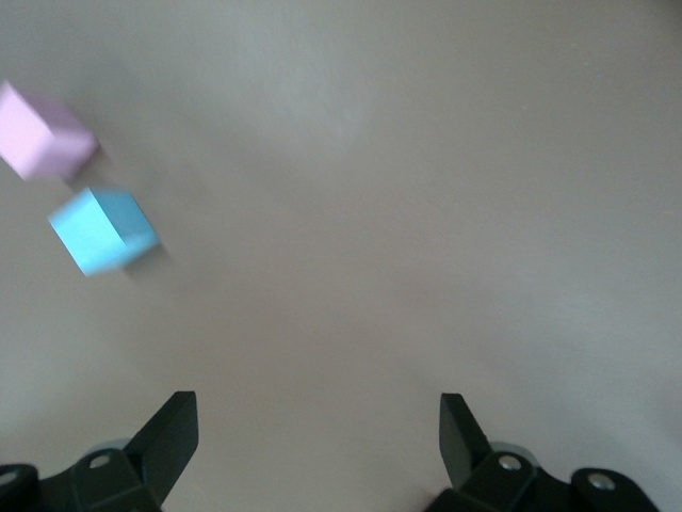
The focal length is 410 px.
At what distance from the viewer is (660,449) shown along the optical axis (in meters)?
0.428

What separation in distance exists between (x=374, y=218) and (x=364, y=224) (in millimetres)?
12

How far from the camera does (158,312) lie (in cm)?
48.4

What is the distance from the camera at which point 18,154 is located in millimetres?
410

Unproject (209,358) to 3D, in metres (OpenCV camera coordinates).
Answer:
(-0.159, 0.115, 0.484)

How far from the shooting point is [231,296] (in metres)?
0.468

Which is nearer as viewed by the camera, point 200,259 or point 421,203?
point 421,203

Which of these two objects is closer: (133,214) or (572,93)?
(572,93)

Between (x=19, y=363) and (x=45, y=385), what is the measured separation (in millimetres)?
43

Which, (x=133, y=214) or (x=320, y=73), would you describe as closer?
(x=320, y=73)

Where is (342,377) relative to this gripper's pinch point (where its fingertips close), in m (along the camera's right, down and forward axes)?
(0.008, 0.068, 0.300)

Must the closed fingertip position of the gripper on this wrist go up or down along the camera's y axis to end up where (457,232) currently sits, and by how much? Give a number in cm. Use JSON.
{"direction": "up", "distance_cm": 9.2}

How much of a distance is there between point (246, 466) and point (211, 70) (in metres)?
0.455

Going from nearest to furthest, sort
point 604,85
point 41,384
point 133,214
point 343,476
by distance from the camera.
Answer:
1. point 604,85
2. point 133,214
3. point 343,476
4. point 41,384

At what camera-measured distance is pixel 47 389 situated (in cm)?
52.3

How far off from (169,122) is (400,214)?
268 mm

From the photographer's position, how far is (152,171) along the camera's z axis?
457mm

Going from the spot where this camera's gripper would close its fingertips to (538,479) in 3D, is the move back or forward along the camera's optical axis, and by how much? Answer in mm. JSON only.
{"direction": "back", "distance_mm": 63}

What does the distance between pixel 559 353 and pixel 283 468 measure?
34.1 centimetres

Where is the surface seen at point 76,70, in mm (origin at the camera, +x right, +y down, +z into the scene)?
(-295, -209, 451)

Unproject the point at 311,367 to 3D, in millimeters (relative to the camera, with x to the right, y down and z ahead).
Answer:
(-37, 121, 468)

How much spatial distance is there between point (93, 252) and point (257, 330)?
18.7 centimetres

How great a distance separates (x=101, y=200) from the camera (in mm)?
415

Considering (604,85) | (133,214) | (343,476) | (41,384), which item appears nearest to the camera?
(604,85)

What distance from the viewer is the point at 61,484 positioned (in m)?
0.103

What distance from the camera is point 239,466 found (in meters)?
0.502

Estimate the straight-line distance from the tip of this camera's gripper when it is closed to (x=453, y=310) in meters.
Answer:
0.298
